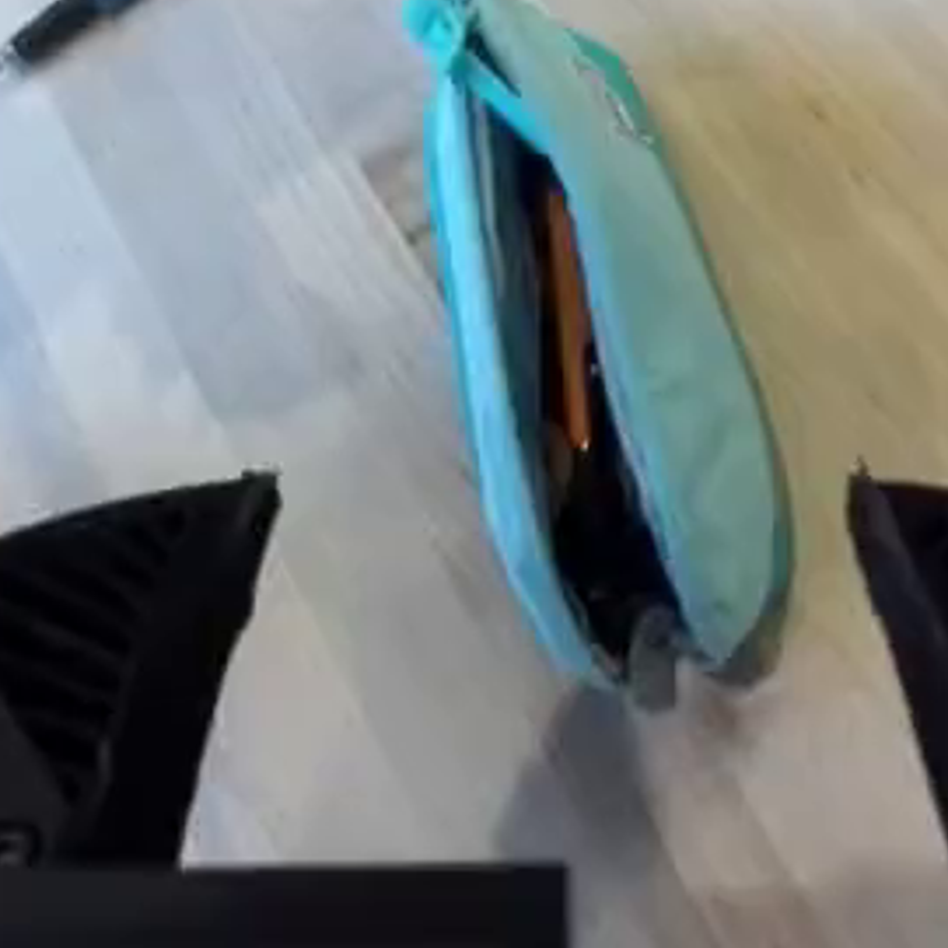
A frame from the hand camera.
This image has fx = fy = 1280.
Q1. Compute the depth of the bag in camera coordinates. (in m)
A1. From where the picture was taken, the bag is about 0.383 meters away.

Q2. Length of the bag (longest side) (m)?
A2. At its longest, the bag measures roughly 0.208 meters.

